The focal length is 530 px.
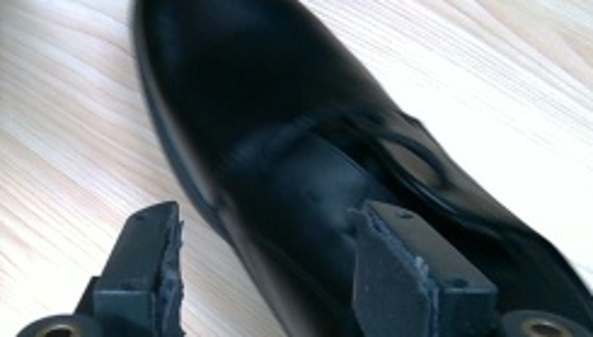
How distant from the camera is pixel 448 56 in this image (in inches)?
10.94

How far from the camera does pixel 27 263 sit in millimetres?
228

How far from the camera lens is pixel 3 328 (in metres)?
0.218

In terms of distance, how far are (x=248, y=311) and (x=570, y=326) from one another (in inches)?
6.83

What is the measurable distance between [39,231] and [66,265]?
0.070 feet

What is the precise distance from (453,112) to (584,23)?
8.4 centimetres

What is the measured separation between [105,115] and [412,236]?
20.5cm

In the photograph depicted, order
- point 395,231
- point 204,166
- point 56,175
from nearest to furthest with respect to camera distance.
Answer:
1. point 395,231
2. point 204,166
3. point 56,175

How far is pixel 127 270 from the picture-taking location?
0.073 m

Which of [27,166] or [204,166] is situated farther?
[27,166]

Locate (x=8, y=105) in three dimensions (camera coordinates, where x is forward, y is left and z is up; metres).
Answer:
(0.252, 0.146, 0.033)

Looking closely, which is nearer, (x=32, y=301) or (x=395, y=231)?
(x=395, y=231)

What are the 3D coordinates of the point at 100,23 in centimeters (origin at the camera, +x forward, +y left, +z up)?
(27.1, 10.3, 7.7)

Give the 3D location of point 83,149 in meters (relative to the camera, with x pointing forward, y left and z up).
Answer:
(0.248, 0.105, 0.010)

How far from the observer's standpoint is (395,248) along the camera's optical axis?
87 mm

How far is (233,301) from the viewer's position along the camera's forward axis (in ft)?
0.760

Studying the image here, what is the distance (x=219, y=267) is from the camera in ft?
0.774

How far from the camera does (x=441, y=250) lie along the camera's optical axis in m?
0.084

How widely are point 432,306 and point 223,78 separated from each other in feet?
0.461

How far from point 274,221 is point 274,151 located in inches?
0.93

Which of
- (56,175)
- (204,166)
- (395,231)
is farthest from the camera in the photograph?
(56,175)

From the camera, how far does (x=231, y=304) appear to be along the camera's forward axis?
0.758 ft

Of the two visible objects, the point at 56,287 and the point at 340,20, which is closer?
the point at 56,287
